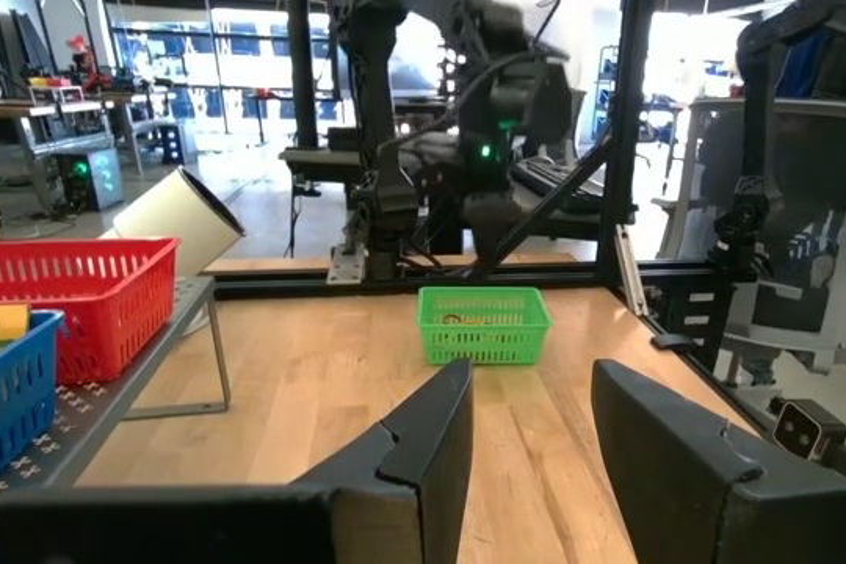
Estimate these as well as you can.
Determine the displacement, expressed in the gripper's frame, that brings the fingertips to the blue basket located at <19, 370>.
left: 8.9 in, down: 2.4 in and forward: 4.3 in
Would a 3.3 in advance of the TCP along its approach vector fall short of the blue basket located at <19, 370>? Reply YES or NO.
YES
